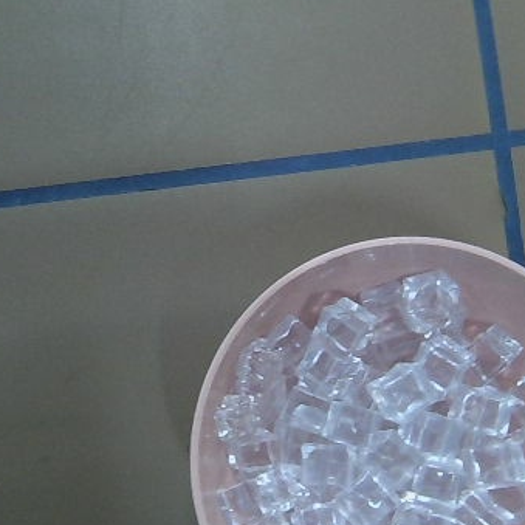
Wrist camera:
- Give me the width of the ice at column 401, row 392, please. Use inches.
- Looks like 1.2in.
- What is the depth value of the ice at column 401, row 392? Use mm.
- I'd estimate 367mm.
